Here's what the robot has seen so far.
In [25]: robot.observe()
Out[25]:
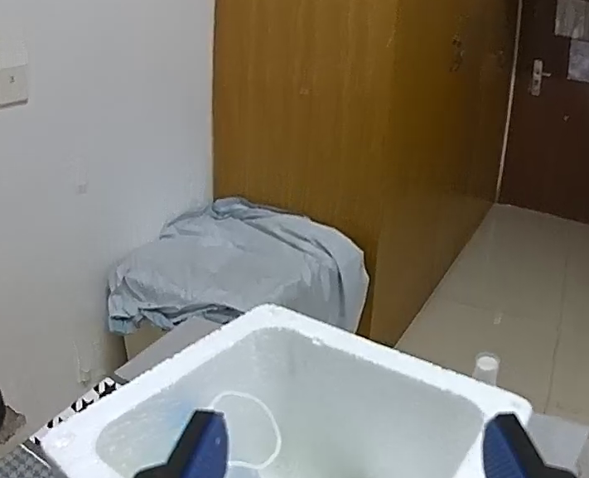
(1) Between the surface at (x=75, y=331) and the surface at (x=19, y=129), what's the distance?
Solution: I get 55.9 centimeters.
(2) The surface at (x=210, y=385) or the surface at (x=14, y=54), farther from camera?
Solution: The more distant is the surface at (x=14, y=54).
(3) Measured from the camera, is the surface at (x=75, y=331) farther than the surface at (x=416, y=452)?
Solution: yes
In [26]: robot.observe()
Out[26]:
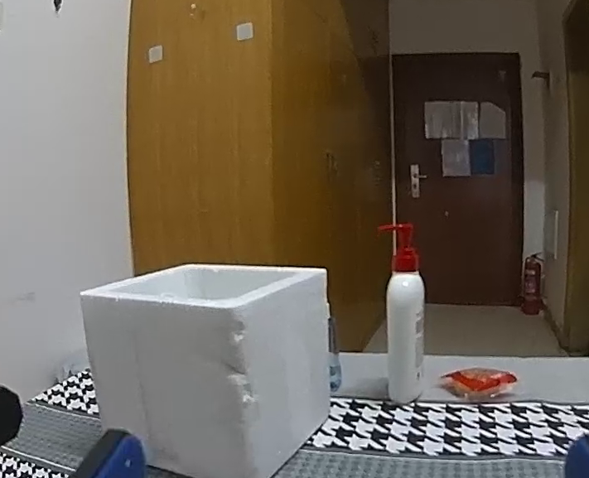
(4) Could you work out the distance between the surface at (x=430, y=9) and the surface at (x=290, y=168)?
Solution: About 283.7 centimeters apart.
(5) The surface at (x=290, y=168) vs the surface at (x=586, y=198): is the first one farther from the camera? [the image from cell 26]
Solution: no
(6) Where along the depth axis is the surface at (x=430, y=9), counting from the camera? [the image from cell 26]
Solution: About 382.5 centimeters.
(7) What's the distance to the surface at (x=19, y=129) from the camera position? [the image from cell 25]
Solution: 101.8 centimeters, roughly.
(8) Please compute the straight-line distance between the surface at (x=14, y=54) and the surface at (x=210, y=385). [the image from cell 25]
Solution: Just about 102.1 centimeters.
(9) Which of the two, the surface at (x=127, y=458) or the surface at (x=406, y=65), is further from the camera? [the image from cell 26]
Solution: That would be the surface at (x=406, y=65).
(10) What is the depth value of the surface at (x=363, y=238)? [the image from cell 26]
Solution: Roughly 302.9 centimeters from the viewpoint.
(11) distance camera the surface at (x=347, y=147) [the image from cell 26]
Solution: Its depth is about 262.0 centimeters.
